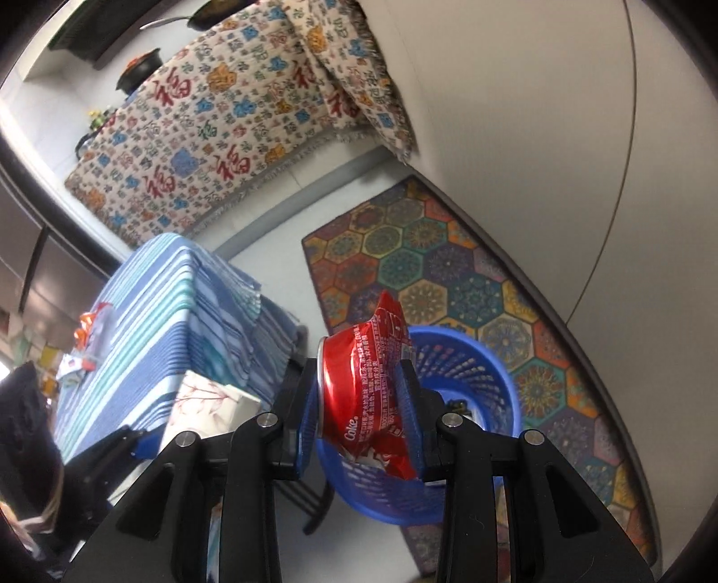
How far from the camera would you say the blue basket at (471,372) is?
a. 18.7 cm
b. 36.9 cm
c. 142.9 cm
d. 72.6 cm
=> b
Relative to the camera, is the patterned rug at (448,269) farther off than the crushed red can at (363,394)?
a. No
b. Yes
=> b
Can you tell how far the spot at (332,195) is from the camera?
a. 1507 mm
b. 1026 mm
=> b
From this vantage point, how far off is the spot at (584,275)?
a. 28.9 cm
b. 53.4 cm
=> a
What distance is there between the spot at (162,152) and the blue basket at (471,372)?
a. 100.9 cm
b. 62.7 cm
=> a
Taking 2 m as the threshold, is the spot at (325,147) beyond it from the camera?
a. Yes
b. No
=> b
